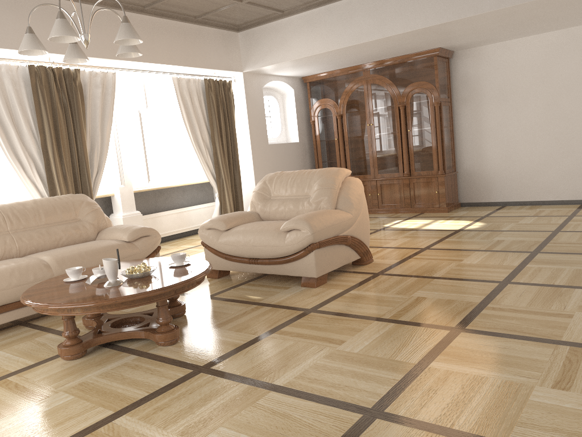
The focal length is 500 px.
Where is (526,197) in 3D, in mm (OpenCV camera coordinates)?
(3341, -302, 7147)

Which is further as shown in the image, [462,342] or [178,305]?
[178,305]

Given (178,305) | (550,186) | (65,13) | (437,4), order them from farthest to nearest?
1. (550,186)
2. (437,4)
3. (65,13)
4. (178,305)

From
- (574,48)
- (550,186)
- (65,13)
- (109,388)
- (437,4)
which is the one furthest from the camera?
(550,186)

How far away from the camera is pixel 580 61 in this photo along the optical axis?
6.50m

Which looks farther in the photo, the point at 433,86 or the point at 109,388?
the point at 433,86

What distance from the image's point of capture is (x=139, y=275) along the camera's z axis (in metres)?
3.10

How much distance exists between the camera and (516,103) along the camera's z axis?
7026 millimetres

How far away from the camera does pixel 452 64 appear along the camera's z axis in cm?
746

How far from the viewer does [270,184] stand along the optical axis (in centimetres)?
489

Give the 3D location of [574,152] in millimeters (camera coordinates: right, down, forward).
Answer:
(3773, -880, 6698)

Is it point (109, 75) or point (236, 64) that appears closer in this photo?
point (109, 75)

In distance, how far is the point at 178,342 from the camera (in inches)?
121

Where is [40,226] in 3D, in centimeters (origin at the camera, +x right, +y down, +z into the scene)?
(-216, 7, 434)

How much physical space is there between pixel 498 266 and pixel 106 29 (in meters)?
4.68

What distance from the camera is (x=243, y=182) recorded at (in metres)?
7.63

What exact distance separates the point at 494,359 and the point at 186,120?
207 inches

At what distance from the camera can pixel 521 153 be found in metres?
7.09

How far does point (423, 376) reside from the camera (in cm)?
229

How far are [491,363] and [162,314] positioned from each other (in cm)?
183

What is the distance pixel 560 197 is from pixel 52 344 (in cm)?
646

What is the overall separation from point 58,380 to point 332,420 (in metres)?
1.55

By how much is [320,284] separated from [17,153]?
131 inches
